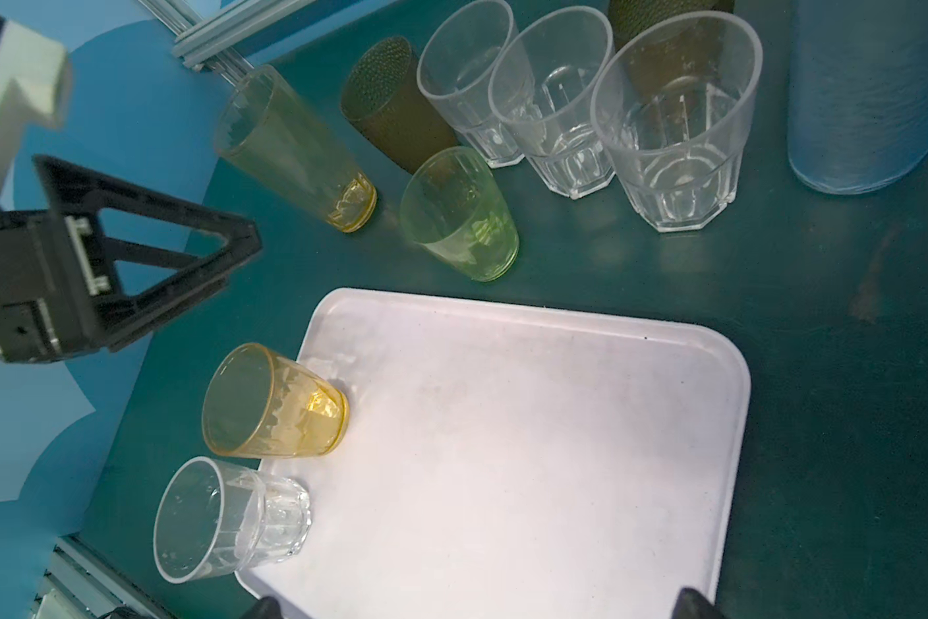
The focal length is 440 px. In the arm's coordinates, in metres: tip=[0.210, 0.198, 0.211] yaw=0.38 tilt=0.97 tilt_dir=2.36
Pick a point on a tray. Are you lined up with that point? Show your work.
Tray: pixel (526, 476)
Going straight down, the gripper lands at: (635, 579)
Offset right in the image ≈ -0.062 m
Offset up in the image ≈ 0.060 m
Image right, in the arm's axes = (cos(yaw), sin(yaw)) = (cos(0.38), sin(0.38)) = (0.929, 0.371)
Image up, in the arm's axes = (-sin(yaw), cos(yaw)) = (-0.371, 0.929)
Move = offset right × image right + offset up × image up = -0.062 × (0.929, 0.371) + 0.060 × (-0.371, 0.929) = (-0.080, 0.033) m
New position = tip + move = (0.210, 0.198) + (-0.080, 0.033) = (0.130, 0.231) m
Length of the move = √((-0.080)² + 0.033²) = 0.087 m
Lined up (within 0.02 m)? 0.087 ≥ 0.02, so no
